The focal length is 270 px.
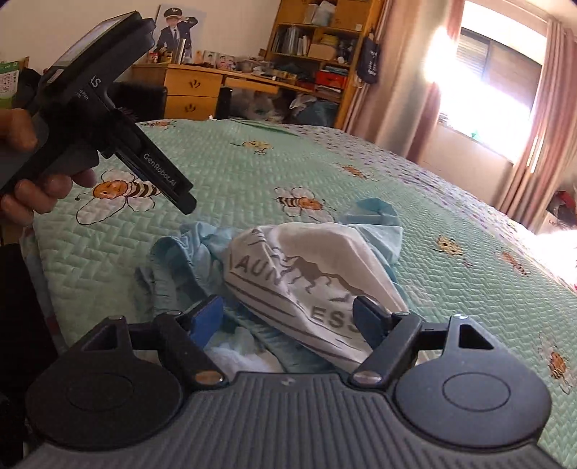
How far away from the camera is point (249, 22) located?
1819 mm

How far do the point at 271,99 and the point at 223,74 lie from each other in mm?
792

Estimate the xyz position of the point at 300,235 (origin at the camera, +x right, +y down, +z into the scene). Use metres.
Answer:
(0.009, 0.000, 0.222)

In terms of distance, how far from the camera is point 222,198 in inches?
16.13

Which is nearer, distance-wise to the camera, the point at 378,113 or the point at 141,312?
the point at 141,312

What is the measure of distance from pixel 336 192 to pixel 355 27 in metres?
2.05

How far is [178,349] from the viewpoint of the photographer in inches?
2.62

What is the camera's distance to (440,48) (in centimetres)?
163.9

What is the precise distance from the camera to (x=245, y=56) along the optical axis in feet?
6.71

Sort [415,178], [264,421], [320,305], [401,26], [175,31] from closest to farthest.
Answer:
[264,421] → [320,305] → [415,178] → [175,31] → [401,26]

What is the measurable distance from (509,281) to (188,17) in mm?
2253

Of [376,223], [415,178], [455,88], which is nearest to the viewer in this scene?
[376,223]

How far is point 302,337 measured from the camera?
0.525 feet

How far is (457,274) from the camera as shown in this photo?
411 mm

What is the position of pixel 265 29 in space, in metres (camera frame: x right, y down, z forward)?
(-0.231, -1.976, 2.012)

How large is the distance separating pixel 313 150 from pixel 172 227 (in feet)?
2.29

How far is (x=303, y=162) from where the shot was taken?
720mm

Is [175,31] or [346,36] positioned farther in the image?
[346,36]

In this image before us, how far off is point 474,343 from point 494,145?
8.876ft

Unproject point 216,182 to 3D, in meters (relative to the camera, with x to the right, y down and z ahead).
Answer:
(-0.132, -0.095, 0.463)

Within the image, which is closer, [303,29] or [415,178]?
[415,178]

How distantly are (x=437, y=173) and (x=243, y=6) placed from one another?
2.26m

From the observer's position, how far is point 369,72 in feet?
6.28
